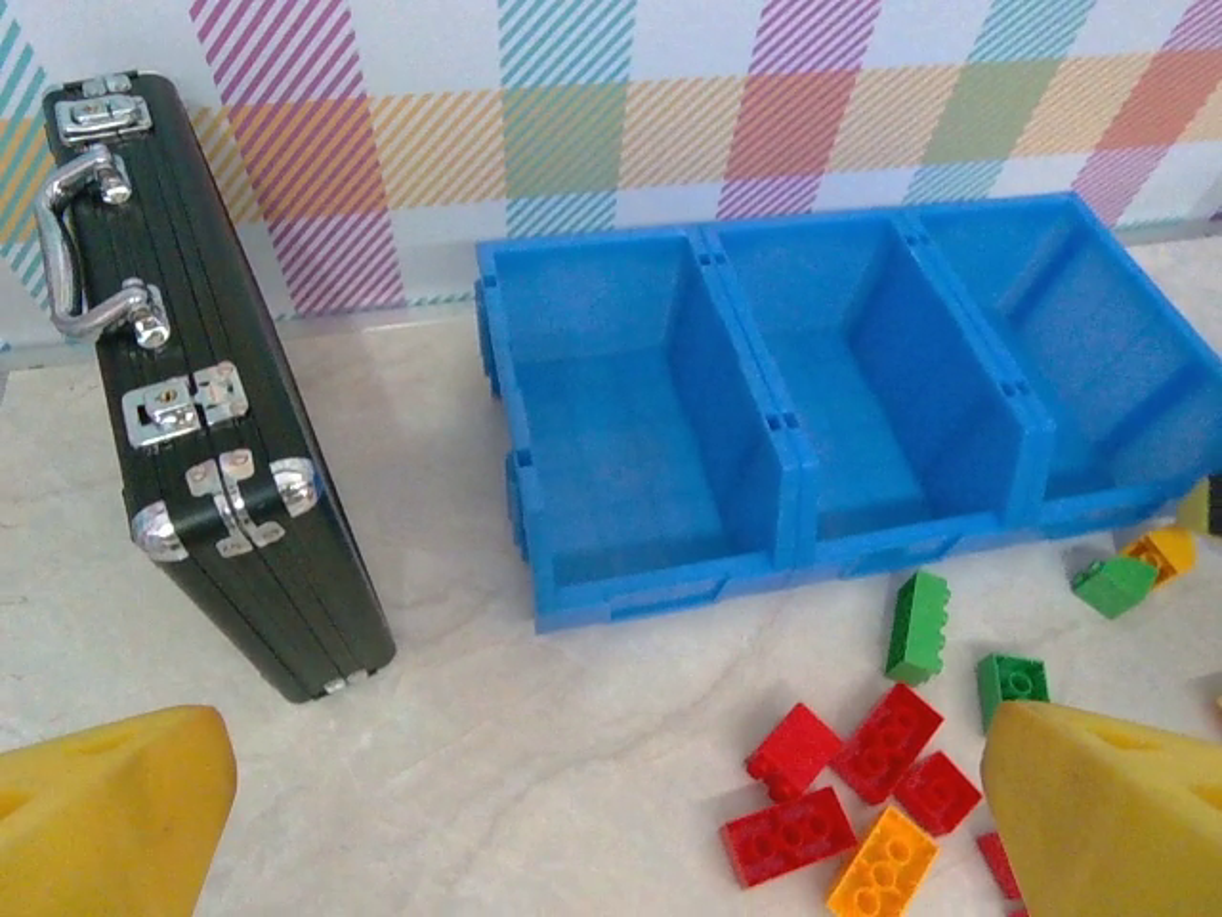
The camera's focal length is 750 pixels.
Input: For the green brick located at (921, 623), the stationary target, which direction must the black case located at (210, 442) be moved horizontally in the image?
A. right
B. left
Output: A. right
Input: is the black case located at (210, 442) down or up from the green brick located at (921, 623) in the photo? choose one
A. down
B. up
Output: B. up
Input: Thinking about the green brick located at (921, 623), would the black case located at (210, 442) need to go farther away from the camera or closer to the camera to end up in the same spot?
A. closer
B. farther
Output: B. farther
